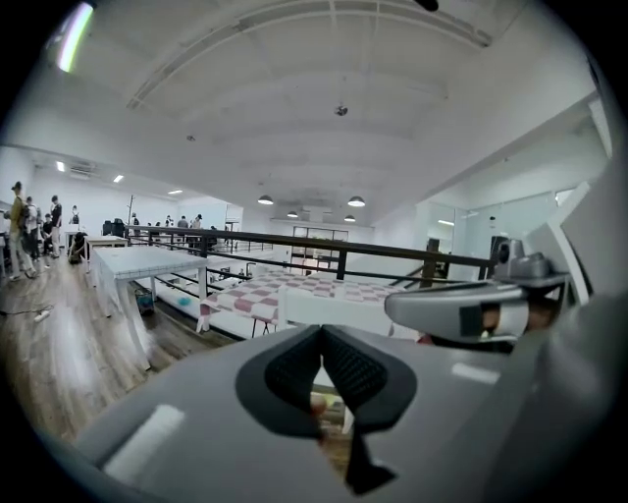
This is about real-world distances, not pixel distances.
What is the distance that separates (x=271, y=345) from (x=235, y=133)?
4.405m

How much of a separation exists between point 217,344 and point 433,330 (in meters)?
1.566

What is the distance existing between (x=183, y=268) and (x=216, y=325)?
26.08 inches

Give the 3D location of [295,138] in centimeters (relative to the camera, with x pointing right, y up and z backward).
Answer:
(-52.4, 277.6, -309.3)

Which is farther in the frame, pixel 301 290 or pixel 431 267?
pixel 431 267

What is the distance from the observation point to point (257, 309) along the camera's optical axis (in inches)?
20.09

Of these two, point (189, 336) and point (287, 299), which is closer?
point (287, 299)

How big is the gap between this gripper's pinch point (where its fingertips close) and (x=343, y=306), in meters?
0.330

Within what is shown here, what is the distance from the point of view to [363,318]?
40.8 cm

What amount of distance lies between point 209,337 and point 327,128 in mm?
4107

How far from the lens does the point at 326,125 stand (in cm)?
265.1

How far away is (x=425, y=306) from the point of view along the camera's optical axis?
0.077m

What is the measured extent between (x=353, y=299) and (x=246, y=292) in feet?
1.681

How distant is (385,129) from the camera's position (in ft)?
8.193

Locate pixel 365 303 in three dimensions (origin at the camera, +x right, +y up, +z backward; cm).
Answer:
(14.3, -15.5, -41.3)

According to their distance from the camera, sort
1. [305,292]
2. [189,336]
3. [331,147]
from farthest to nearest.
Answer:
[331,147] > [189,336] > [305,292]

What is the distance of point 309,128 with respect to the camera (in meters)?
2.760

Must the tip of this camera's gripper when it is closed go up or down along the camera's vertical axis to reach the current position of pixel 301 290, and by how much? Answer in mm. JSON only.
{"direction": "down", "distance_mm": 150}

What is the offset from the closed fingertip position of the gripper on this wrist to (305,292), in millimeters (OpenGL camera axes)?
(-65, -153, -610)

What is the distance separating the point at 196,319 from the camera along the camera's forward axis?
4.047 feet

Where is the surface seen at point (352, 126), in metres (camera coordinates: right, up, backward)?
(0.771, 2.709, -2.600)

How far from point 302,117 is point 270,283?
11.147 feet

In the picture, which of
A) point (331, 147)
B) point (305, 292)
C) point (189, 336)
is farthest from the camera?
point (331, 147)

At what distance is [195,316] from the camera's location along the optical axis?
1227 mm

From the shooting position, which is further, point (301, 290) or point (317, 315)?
point (301, 290)

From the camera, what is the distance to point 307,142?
3261mm

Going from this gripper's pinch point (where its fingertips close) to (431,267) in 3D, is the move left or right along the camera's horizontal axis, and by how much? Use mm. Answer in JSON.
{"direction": "right", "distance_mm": 1990}
